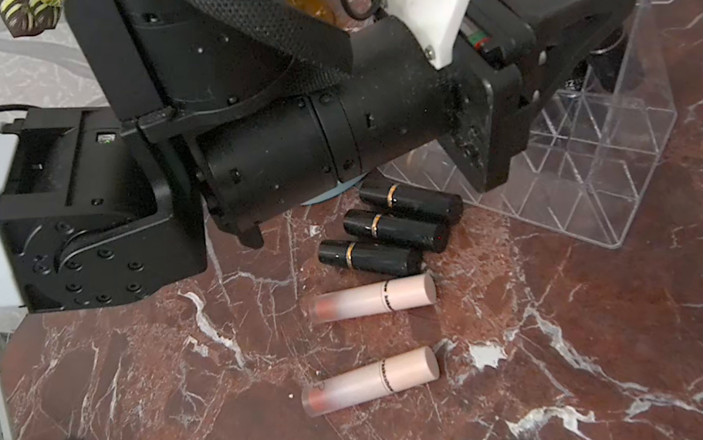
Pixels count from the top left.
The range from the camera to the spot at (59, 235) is 19.2 cm.
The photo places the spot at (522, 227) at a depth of 34.6 cm.
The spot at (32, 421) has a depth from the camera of 54.6 cm.
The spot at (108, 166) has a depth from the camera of 20.4 cm.
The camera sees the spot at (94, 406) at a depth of 49.9 cm.
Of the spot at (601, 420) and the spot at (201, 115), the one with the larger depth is the spot at (601, 420).
